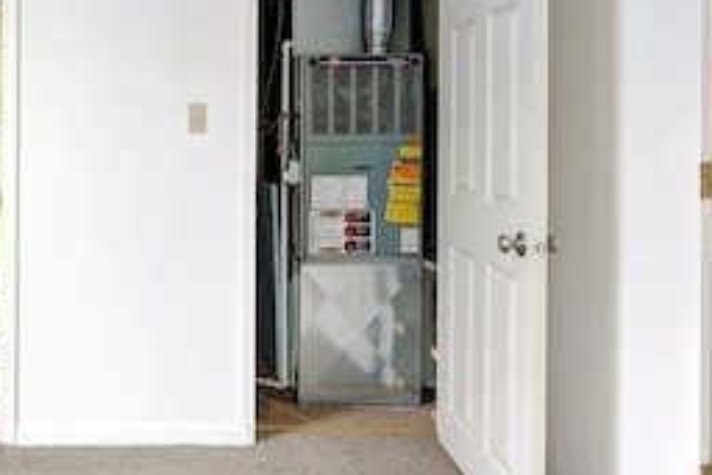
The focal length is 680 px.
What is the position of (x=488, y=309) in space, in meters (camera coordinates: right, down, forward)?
(0.37, 0.21, 2.43)

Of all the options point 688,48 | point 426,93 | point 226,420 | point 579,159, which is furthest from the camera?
point 426,93

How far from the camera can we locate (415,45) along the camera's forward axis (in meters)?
3.34

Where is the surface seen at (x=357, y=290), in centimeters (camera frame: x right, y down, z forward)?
(-4, 22, 323)

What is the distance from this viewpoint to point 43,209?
2.36 meters

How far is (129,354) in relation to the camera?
2545 millimetres

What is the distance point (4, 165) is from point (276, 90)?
58.2 inches

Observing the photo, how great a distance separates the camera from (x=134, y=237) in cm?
248

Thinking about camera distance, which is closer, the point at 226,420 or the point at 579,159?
the point at 579,159

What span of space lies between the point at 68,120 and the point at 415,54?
5.30 ft

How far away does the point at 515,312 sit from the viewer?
223 cm

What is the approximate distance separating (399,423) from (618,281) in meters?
1.23

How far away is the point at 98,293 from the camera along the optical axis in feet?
8.11

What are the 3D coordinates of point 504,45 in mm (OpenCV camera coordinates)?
(423, -598, 2198)

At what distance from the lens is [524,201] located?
2.12 metres

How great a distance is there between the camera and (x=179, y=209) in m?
2.52

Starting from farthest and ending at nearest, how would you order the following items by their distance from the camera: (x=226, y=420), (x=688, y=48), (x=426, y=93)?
1. (x=426, y=93)
2. (x=226, y=420)
3. (x=688, y=48)

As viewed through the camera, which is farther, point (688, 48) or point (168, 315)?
point (168, 315)

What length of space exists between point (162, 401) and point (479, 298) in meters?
1.20

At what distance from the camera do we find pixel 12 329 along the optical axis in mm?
2380

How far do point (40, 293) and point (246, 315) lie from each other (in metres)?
0.79

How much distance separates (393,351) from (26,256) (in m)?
1.69

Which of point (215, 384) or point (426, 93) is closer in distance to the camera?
point (215, 384)
